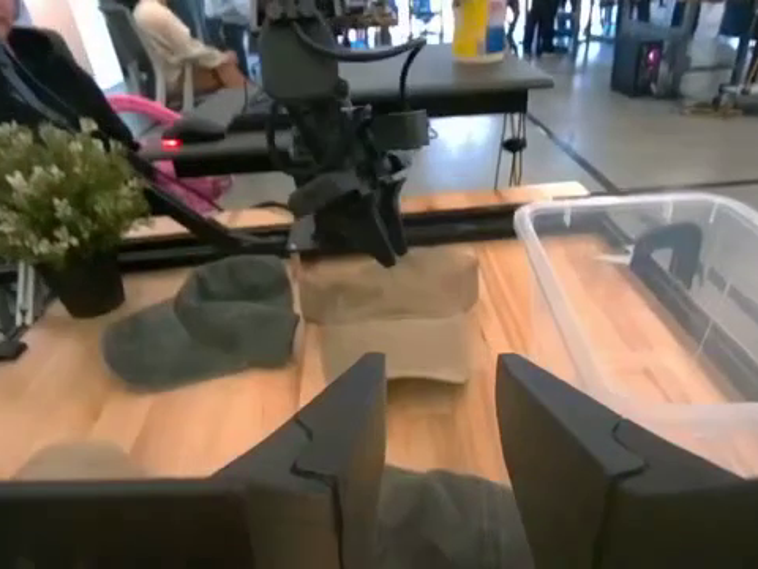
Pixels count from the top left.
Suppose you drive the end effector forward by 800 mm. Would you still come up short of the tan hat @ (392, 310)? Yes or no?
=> no
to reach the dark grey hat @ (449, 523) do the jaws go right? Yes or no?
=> yes
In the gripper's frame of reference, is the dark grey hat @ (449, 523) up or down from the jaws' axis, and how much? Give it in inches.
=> The gripper should go 7.7 in down.
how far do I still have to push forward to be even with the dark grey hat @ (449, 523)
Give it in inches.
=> Close to 6.0 in.
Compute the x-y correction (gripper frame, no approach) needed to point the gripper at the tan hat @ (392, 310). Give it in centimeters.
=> Move 1.7 cm to the left and 14.5 cm down.
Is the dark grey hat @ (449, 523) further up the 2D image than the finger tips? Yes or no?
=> No.
